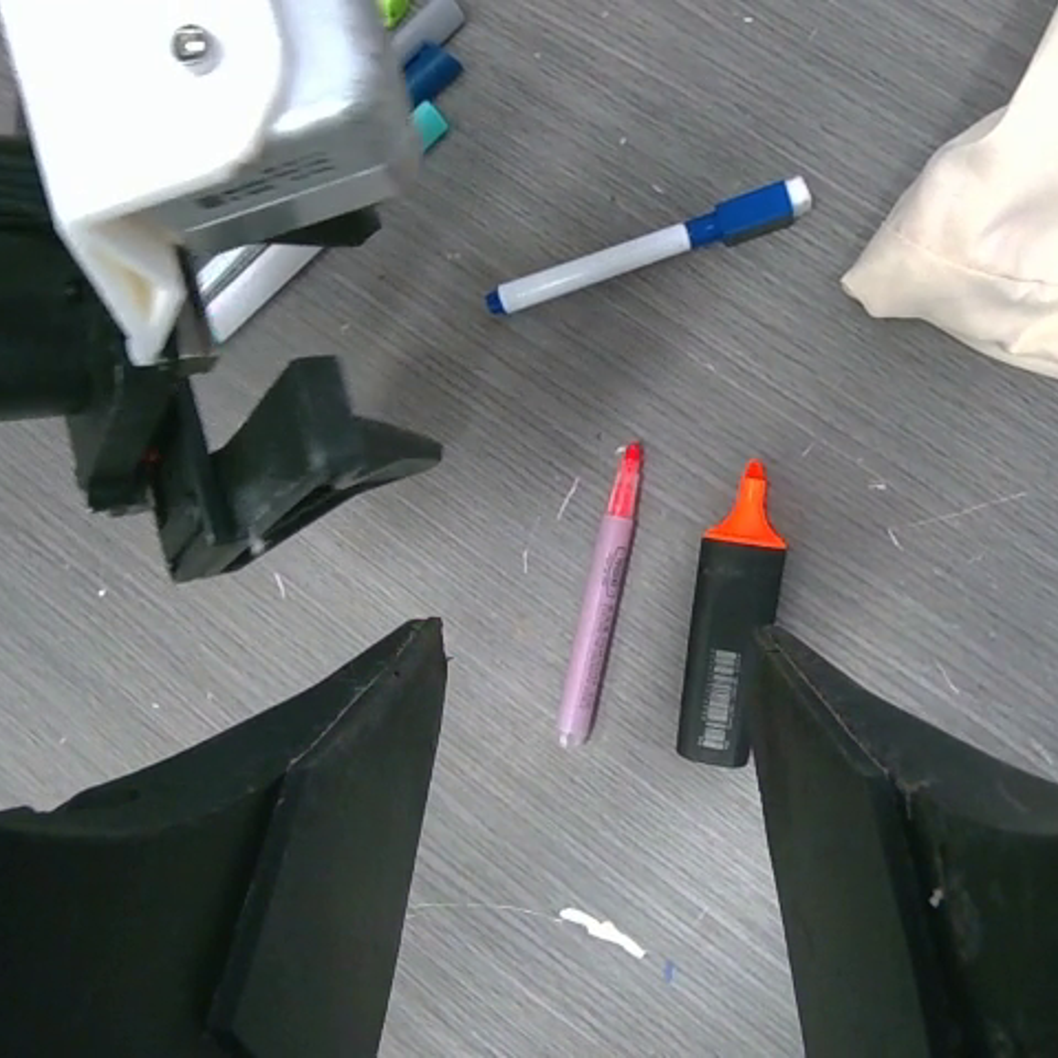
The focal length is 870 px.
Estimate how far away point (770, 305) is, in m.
0.291
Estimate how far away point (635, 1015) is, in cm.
29.7
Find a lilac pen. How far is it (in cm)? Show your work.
Location: (620, 523)
Opposite edges: (569, 745), (635, 443)
Apparent size = sqrt((635 - 569)**2 + (745 - 443)**2) = 309 px
Actual size ~ 10.5 cm
Distance from the camera = focal length * actual size / apparent size = 870 * 10.5 / 309 = 29.6 cm
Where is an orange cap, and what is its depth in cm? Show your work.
Location: (746, 527)
Opposite edges: (745, 545), (755, 462)
Apparent size = sqrt((755 - 745)**2 + (545 - 462)**2) = 84 px
Actual size ~ 2.8 cm
Distance from the camera = focal length * actual size / apparent size = 870 * 2.8 / 84 = 29.0 cm
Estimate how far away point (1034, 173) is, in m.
0.228
